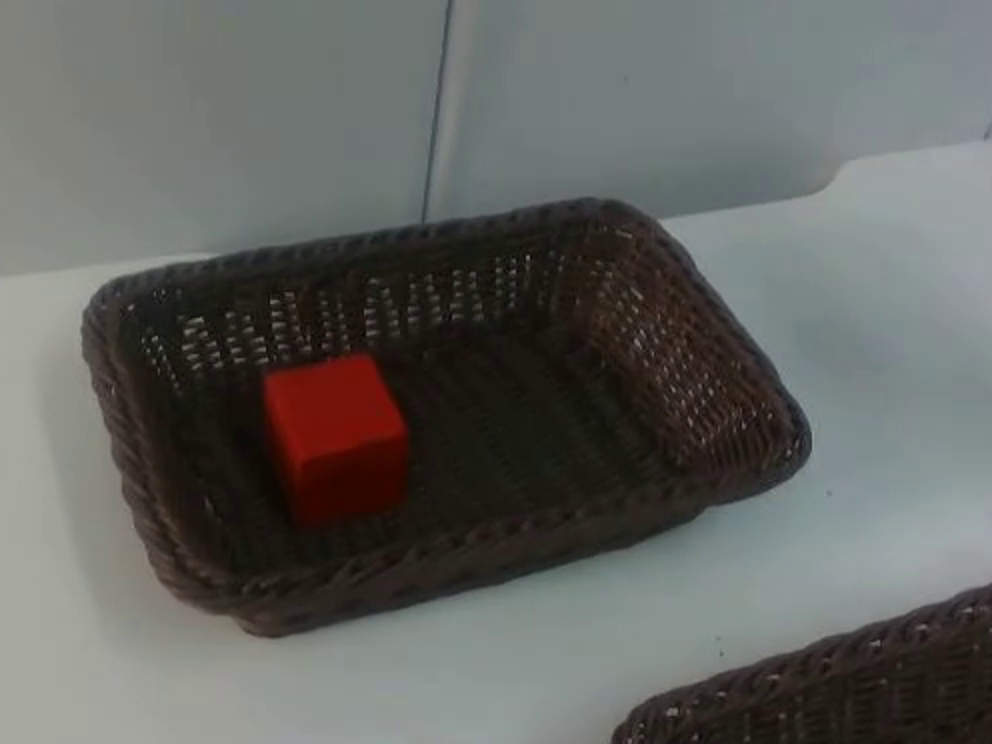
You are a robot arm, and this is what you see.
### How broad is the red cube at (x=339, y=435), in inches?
approximately 2.2 inches

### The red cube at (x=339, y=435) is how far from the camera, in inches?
approximately 20.1 inches

